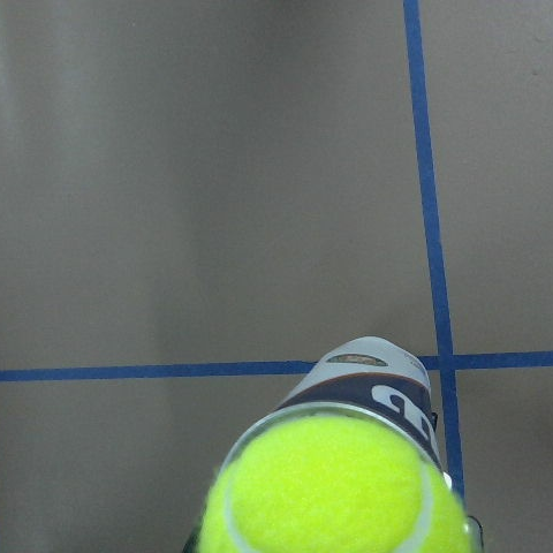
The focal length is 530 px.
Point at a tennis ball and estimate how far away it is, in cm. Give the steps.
Position in the image: (325, 483)
Edges: (214, 483), (445, 483)
Span in the image = 445 - 214 = 231 px
Physical span ≈ 6.6 cm
Distance from the camera = focal length · physical span / span in the image = 530 · 6.6 / 231 = 15.1 cm
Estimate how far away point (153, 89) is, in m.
0.428
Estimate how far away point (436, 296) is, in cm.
36.5
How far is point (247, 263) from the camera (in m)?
0.406
